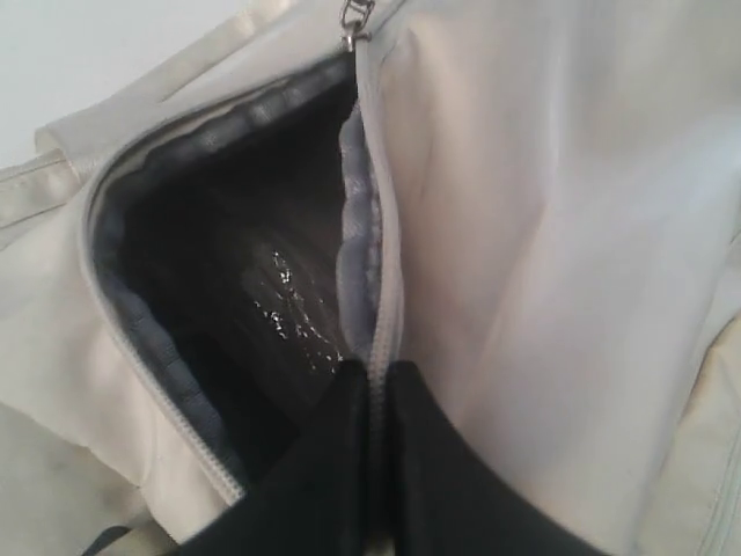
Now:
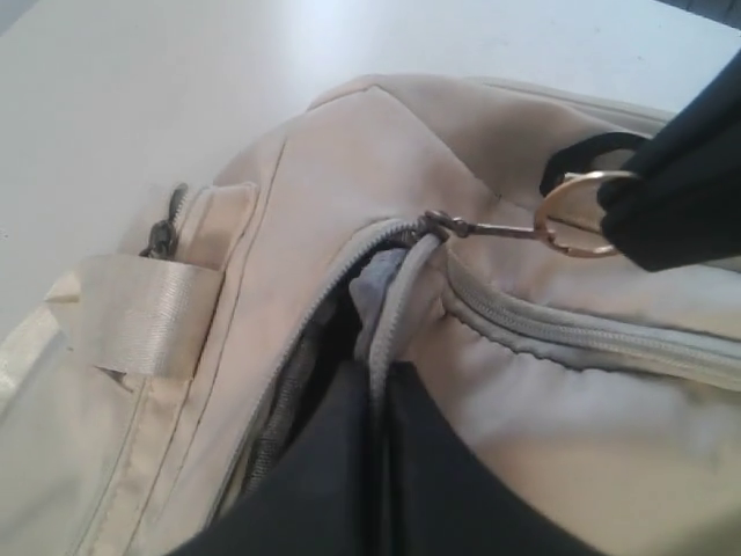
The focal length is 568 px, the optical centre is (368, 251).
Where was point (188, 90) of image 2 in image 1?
out of view
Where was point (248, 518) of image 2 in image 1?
on the gripper
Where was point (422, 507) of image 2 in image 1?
on the gripper
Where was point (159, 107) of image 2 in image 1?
out of view
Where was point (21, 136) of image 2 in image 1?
out of view
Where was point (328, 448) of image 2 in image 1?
on the gripper
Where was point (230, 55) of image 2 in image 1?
out of view
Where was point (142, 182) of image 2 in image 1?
out of view
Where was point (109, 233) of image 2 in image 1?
out of view
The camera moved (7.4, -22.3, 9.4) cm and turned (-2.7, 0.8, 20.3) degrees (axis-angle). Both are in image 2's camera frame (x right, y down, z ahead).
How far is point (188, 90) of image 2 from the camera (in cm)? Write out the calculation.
Match in image 1: out of view, so can't triangulate
Estimated depth ≈ 41.8 cm
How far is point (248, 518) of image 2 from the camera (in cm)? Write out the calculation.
Match in image 1: it moves with the camera, so can't triangulate
Estimated depth ≈ 6.6 cm
